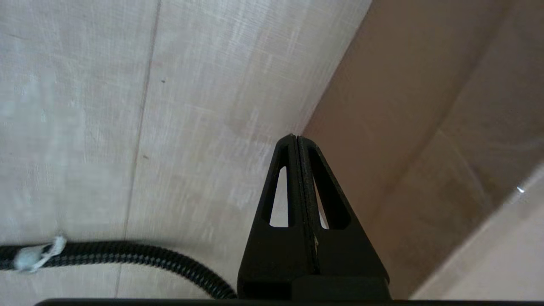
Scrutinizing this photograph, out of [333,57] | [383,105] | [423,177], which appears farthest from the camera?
[333,57]

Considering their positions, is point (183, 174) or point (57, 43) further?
point (183, 174)

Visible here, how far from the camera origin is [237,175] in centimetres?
27.6

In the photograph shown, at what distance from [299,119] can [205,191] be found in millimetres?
120

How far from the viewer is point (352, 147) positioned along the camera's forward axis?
18.0 cm

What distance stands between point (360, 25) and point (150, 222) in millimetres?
274

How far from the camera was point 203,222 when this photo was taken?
311mm

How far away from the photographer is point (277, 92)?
0.746 ft

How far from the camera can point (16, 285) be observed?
1.029 ft

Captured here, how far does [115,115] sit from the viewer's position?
21.2cm

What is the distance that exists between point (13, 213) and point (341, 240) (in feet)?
1.01

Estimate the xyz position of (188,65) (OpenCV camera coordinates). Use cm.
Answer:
(-5.9, -6.5, 19.9)

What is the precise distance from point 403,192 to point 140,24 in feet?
0.61

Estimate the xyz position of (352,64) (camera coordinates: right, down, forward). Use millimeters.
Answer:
(61, -68, 204)

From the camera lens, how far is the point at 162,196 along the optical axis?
27.4 centimetres

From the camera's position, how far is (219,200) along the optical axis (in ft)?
0.96

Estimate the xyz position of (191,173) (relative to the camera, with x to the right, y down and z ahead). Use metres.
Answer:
(-0.075, 0.018, 0.263)

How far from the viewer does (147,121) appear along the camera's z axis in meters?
0.22

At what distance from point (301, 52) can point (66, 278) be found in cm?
36.6

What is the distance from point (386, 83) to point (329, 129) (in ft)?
0.19

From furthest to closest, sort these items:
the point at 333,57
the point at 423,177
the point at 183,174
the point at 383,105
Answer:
1. the point at 183,174
2. the point at 333,57
3. the point at 383,105
4. the point at 423,177

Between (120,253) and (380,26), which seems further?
(120,253)

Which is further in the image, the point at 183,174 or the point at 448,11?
the point at 183,174
